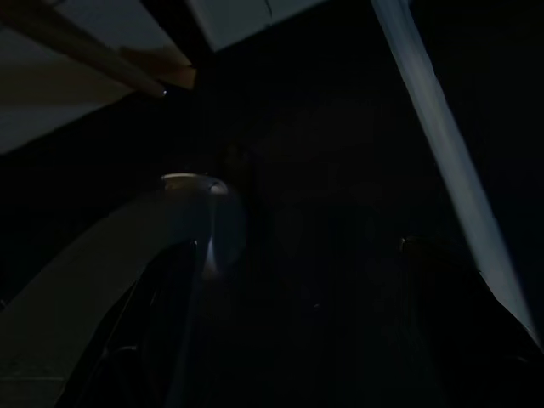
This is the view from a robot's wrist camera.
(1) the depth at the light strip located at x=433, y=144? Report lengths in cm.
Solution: It's about 65.3 cm away.
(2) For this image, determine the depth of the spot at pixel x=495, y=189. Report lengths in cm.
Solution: Around 65.9 cm.
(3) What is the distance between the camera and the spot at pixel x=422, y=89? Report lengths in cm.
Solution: Somewhere near 64.6 cm.
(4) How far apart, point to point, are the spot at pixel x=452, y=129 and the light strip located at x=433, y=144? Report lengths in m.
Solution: About 0.044 m, straight-line.
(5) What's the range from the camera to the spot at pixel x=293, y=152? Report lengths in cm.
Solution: I'd say 65.7 cm.
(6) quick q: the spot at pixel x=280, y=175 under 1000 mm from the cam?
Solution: yes
